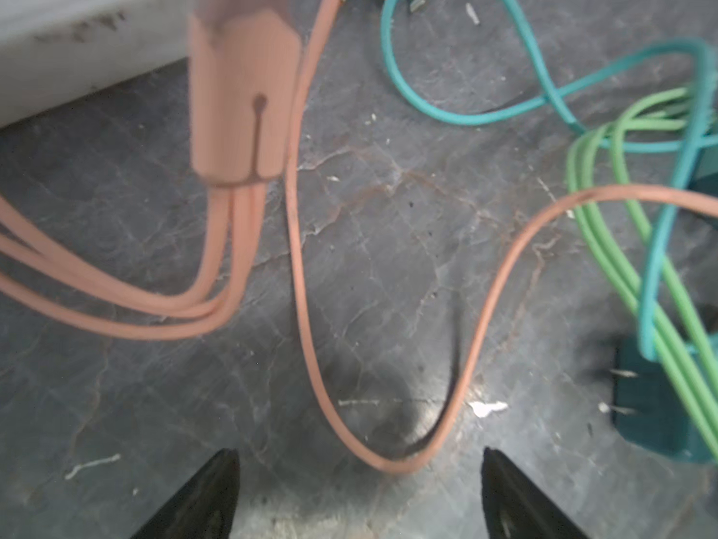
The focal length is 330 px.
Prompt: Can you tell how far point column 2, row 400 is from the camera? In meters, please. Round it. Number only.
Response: 0.10

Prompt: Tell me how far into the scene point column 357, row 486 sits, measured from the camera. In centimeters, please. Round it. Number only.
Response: 11

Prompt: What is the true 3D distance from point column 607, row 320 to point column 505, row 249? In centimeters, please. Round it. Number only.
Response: 6

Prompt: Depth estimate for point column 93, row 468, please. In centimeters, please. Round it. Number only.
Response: 10

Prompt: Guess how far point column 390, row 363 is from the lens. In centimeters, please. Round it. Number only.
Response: 12

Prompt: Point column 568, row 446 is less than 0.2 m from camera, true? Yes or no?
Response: Yes.

